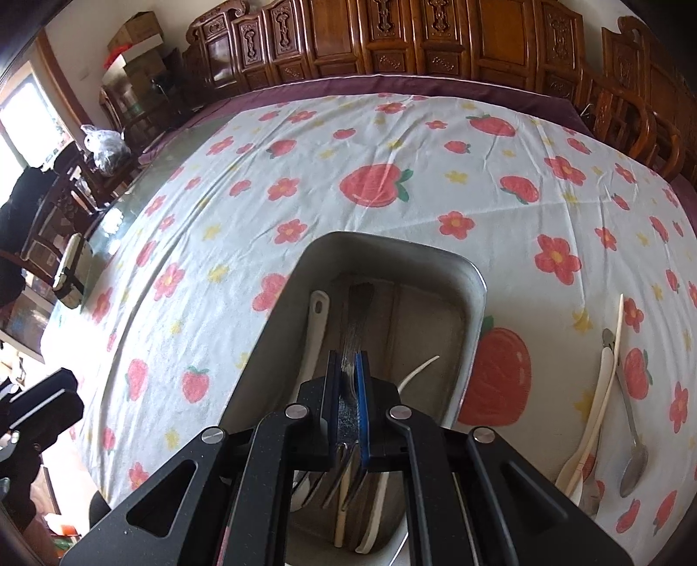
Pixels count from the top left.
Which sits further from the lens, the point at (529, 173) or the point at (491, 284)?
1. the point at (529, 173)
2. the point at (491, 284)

1

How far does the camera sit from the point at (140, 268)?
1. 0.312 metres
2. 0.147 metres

1

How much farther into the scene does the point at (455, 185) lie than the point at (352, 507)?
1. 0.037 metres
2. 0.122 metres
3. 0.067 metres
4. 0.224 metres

2

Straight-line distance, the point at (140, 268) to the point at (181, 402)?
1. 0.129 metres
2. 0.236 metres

2

